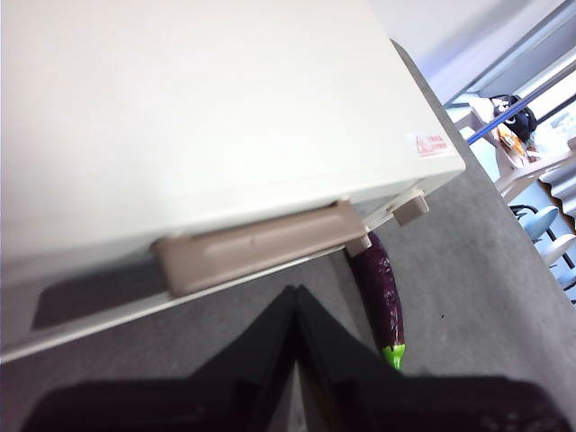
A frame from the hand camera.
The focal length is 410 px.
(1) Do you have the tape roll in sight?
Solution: no
(2) Please say if the beige bar handle near (256, 246) is on the left or right of the tool. Write 'absent' for anything that's not in the picture.
Solution: left
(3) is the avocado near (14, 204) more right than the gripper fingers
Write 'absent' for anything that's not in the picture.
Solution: absent
